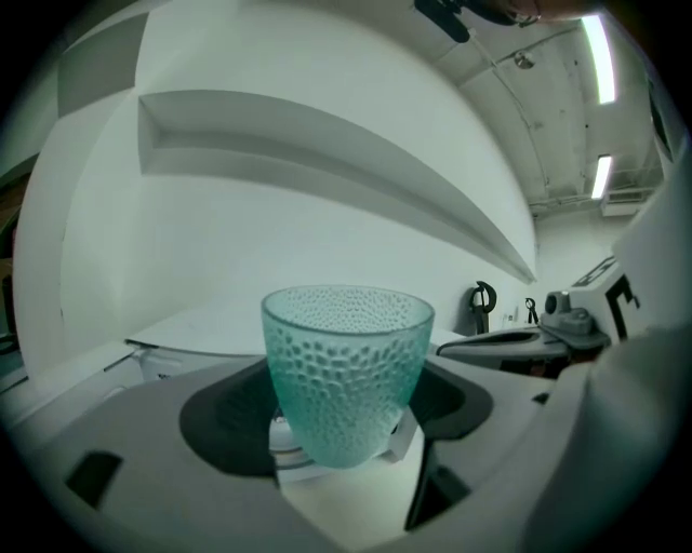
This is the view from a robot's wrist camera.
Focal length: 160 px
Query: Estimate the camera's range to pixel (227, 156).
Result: Close to 33.0 cm.
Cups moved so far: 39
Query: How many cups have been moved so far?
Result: So far, 39 cups have been moved.
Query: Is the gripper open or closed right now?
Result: Open, around a cup
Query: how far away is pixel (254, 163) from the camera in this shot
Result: It's about 36.7 cm away.
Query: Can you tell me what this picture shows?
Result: A fisheye view shows a textured teal cup between the gripper's jaws, with a white wall with a long recess behind it and another gripper-like device off to the right.
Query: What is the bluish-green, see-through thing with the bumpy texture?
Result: It looks like a textured cup or drinking glass.
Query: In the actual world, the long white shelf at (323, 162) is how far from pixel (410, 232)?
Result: Just about 41.3 cm.
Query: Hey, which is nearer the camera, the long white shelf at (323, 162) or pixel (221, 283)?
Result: Pixel (221, 283), by the look of it.
